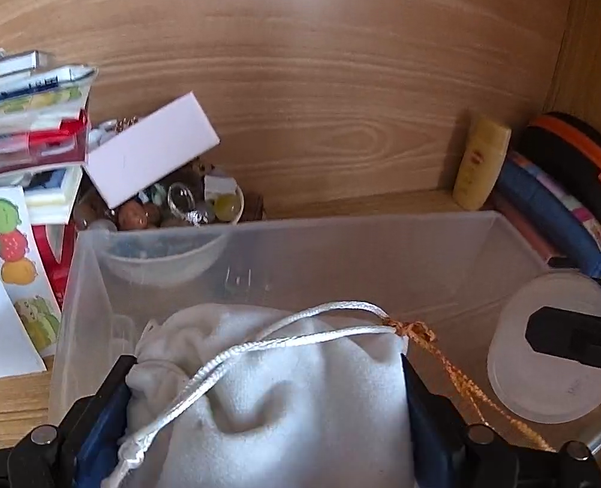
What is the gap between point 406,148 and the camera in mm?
352

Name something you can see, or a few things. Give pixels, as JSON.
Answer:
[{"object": "clear plastic storage box", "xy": [384, 242]}, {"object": "grey drawstring pouch", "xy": [282, 452]}]

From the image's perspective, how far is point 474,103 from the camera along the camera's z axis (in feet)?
1.14

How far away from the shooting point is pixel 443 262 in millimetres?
241

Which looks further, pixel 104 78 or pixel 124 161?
pixel 104 78

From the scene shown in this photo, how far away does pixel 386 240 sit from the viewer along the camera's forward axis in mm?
210

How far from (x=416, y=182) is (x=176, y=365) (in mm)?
352

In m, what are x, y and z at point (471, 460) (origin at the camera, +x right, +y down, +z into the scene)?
(0.039, 0.047, 0.065)

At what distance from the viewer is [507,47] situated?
12.33 inches

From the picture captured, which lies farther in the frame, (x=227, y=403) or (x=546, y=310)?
(x=546, y=310)

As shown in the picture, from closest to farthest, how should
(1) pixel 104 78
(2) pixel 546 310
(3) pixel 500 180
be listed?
(2) pixel 546 310 < (1) pixel 104 78 < (3) pixel 500 180

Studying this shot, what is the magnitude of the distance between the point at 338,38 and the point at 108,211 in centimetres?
21.0

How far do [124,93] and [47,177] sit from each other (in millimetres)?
101

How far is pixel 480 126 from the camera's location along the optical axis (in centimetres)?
33.5

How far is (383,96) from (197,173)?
181 millimetres

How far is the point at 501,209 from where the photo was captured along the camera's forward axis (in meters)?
0.38

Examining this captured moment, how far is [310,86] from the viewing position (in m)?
0.27

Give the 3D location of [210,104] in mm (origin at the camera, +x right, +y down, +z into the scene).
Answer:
(-64, -103, 250)
